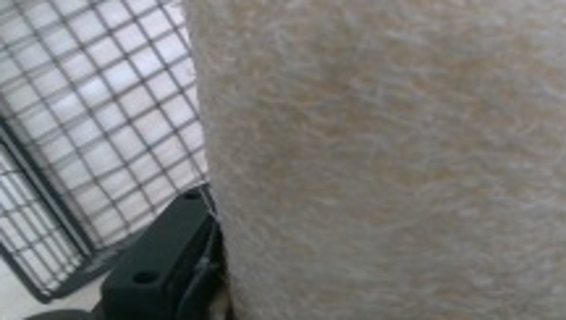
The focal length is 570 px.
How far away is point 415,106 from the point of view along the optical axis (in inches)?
1.73

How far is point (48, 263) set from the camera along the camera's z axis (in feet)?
0.861

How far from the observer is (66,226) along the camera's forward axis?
0.261m

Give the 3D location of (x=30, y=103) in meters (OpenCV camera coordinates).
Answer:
(-0.106, -0.024, 0.259)

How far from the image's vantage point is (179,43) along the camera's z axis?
268 millimetres

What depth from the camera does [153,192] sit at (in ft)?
0.878

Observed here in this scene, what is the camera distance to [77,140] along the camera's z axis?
0.860 feet

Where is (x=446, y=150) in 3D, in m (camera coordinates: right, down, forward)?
(0.013, -0.001, 0.045)

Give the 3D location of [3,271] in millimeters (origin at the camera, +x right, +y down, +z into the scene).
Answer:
(-119, 48, 260)

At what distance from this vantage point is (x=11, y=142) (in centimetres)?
25.7

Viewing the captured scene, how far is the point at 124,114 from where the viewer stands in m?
0.265

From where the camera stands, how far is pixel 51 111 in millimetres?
260
